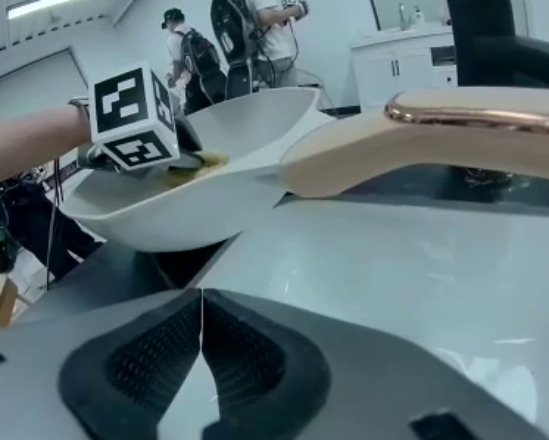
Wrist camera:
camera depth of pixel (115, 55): 278.7cm
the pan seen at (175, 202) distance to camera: 12.2cm
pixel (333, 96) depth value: 236.9cm
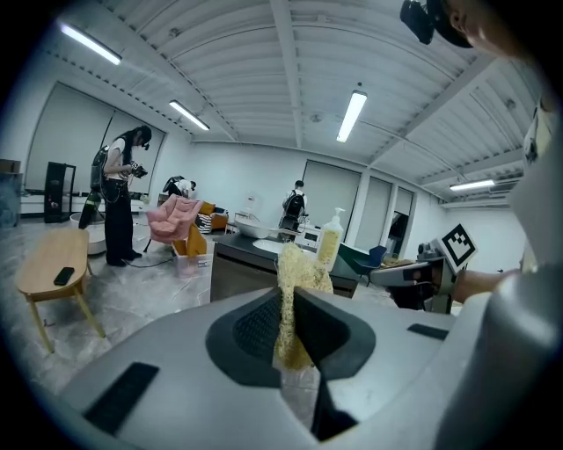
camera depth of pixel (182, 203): 192.2cm
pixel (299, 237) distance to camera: 302.3cm
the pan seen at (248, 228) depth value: 86.1cm
